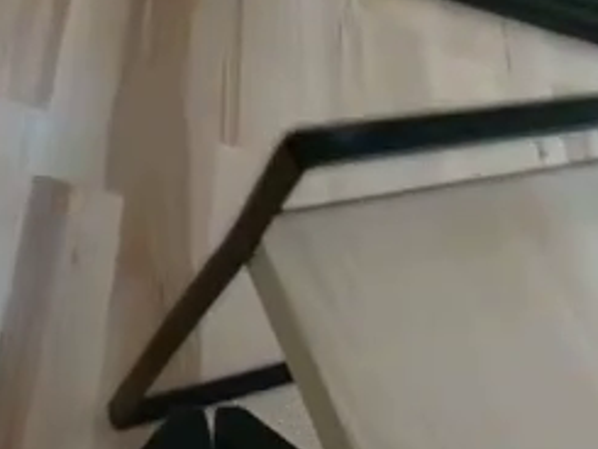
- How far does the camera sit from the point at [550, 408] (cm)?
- 21 cm
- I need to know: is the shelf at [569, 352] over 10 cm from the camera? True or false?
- True
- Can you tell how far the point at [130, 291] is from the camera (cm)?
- 35 cm
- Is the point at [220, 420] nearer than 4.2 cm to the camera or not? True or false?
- False
